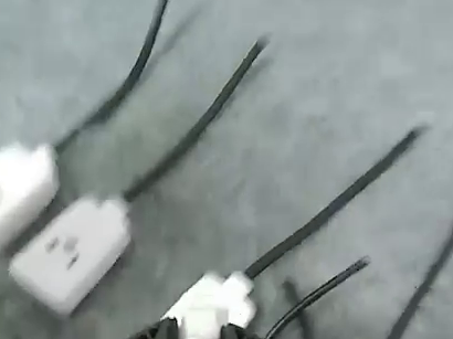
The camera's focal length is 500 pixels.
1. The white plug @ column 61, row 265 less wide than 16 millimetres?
Nope.
